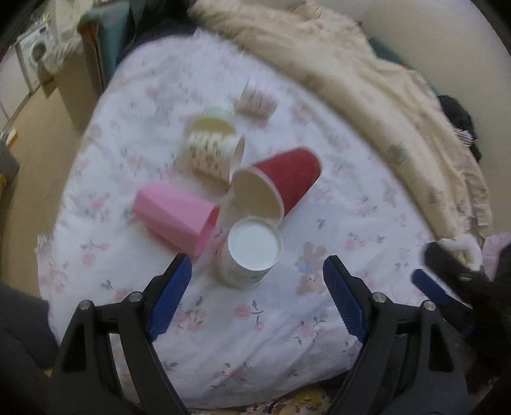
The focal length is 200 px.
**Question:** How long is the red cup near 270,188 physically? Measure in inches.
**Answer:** 5.2

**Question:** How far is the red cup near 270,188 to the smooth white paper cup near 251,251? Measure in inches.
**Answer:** 2.9

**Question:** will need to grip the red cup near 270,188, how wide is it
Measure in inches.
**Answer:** 2.8

